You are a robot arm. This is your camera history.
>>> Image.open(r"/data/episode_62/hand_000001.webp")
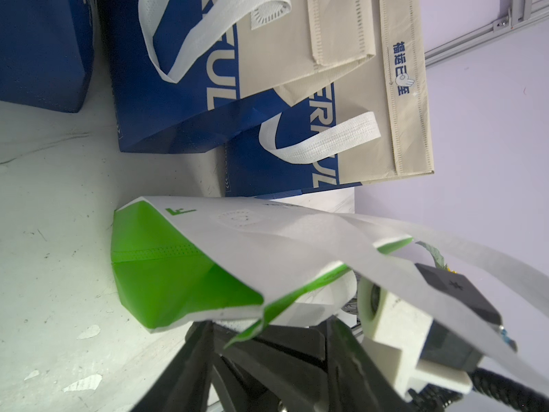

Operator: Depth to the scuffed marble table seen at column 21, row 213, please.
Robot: Roughly 0.209 m
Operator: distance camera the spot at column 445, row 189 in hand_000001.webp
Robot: Roughly 0.622 m
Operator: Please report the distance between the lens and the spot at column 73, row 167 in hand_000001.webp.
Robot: Roughly 0.237 m
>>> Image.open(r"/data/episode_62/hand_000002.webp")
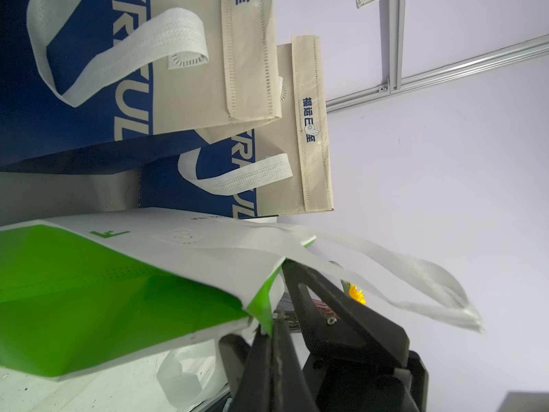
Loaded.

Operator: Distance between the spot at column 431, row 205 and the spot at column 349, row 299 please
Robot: Roughly 0.650 m
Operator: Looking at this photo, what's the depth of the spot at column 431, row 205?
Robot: Roughly 0.647 m
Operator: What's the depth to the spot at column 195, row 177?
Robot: Roughly 0.273 m
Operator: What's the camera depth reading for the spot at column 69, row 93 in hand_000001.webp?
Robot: Roughly 0.203 m
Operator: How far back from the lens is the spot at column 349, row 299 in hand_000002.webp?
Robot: Roughly 0.134 m
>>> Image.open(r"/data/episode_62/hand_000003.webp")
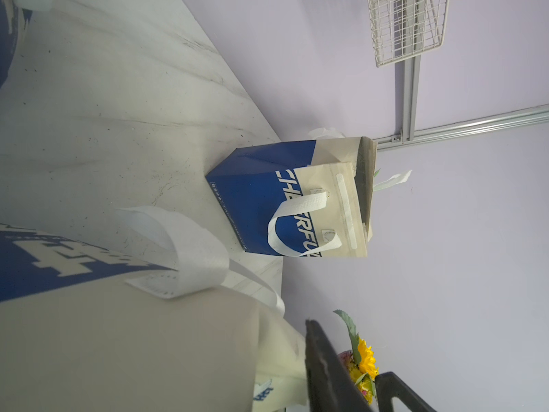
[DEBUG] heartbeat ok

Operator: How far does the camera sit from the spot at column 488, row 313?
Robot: Roughly 0.552 m
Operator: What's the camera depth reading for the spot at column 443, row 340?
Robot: Roughly 0.573 m
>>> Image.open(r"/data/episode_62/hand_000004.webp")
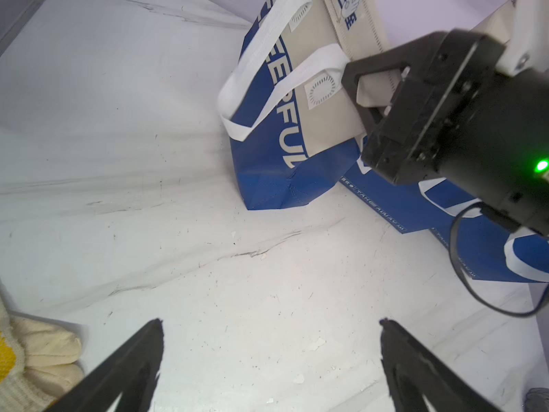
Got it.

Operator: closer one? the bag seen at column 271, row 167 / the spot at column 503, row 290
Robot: The bag seen at column 271, row 167
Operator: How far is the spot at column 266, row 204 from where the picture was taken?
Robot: Roughly 0.327 m
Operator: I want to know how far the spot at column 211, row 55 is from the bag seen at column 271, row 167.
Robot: Roughly 0.287 m
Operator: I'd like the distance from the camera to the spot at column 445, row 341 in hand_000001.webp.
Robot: Roughly 0.095 m
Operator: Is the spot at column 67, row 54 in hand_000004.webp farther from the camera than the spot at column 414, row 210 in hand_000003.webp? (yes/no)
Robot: No
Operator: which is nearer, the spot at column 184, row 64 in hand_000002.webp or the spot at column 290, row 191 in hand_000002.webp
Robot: The spot at column 184, row 64 in hand_000002.webp
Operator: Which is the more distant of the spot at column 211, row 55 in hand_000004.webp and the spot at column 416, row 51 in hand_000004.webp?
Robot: The spot at column 211, row 55 in hand_000004.webp
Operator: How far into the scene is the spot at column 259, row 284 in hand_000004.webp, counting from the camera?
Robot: Roughly 0.339 m
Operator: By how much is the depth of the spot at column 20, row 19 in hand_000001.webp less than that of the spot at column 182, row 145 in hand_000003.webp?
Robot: 0.264 m
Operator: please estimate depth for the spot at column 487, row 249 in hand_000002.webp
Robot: Roughly 0.581 m
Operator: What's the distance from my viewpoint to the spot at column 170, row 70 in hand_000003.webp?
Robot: Roughly 0.388 m
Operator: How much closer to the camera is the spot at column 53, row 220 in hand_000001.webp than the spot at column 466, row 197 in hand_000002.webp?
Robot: 0.392 m
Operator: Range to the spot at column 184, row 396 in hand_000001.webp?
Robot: Roughly 0.061 m
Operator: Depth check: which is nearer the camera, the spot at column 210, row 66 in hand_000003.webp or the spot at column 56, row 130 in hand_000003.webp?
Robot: The spot at column 56, row 130 in hand_000003.webp
